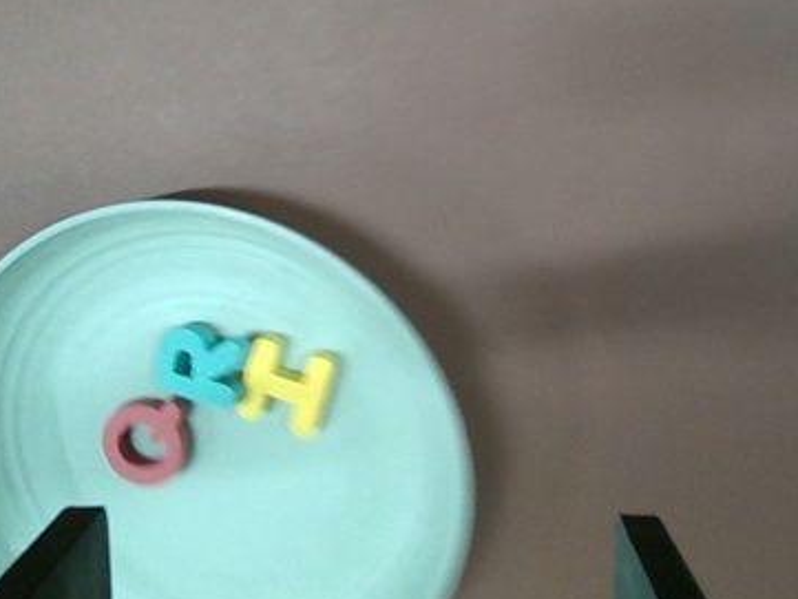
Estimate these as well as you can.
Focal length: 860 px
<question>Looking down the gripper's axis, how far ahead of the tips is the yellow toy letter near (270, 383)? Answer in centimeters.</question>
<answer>14.2</answer>
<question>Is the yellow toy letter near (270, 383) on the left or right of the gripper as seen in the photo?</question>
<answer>left</answer>
